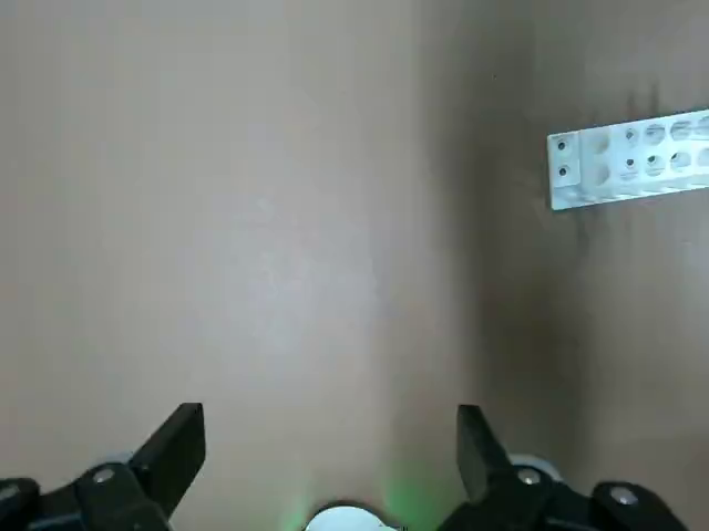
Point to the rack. (633,166)
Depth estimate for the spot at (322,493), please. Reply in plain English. Somewhere near 70.0 centimetres.
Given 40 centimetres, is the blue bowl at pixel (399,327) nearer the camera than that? I don't see a blue bowl.
